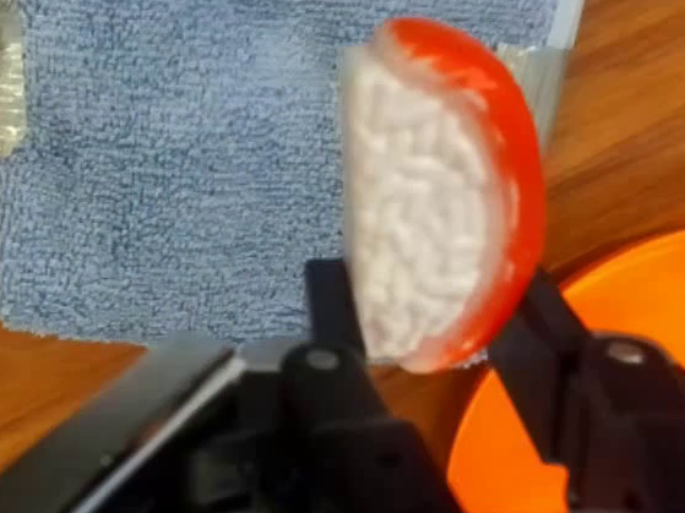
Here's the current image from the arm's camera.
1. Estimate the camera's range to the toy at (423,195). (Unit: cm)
Close to 14.0 cm.
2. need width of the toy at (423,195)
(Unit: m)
Best guess: 0.031 m.
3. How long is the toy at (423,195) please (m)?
0.056 m.
